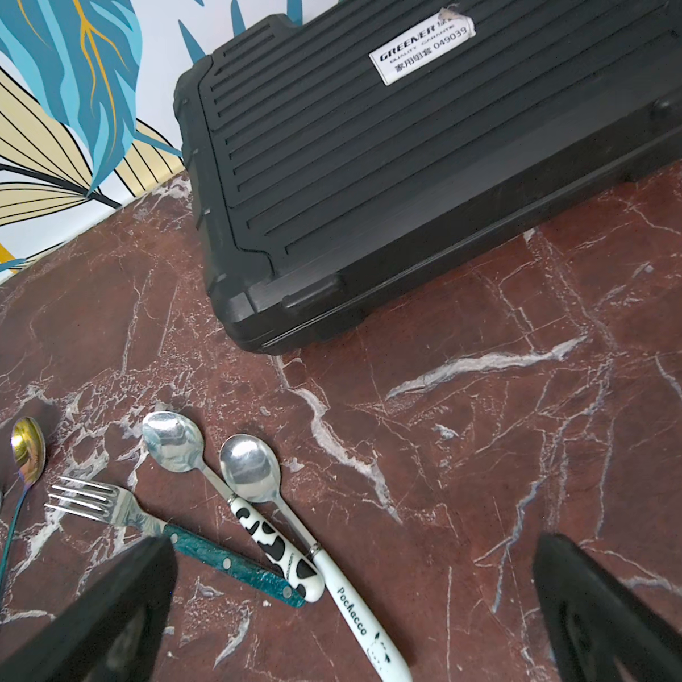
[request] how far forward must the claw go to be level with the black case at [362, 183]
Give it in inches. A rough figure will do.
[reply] Roughly 8 in.
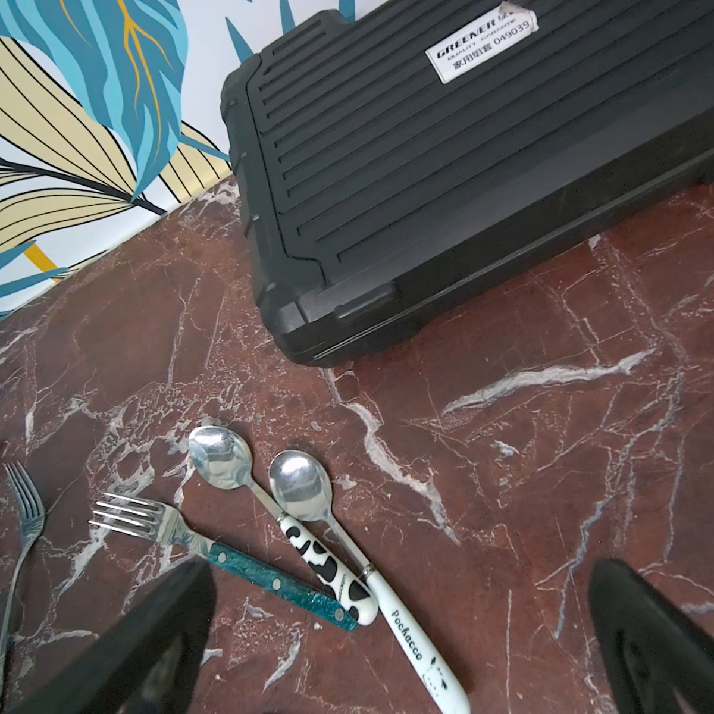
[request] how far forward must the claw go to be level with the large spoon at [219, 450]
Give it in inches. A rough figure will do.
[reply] Roughly 6 in.
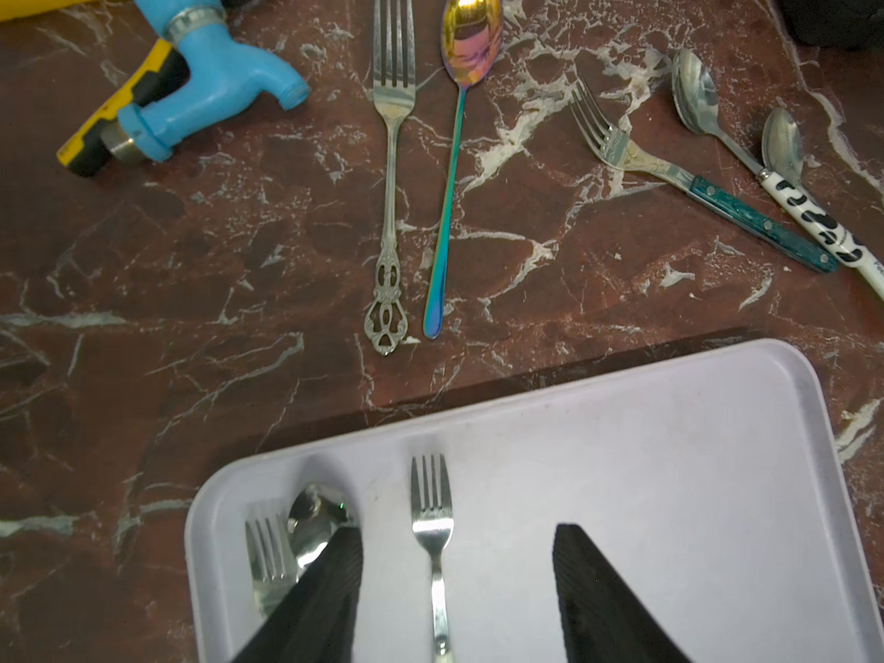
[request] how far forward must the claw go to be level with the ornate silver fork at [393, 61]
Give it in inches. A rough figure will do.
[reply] Roughly 9 in.
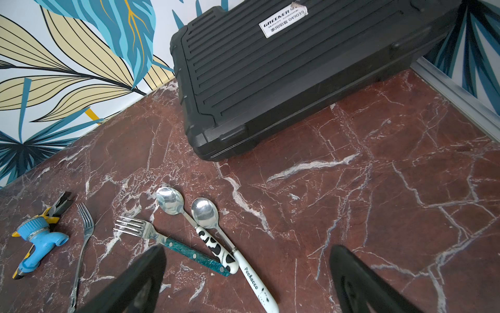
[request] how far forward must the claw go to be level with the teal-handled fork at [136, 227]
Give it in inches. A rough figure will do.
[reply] Roughly 6 in.
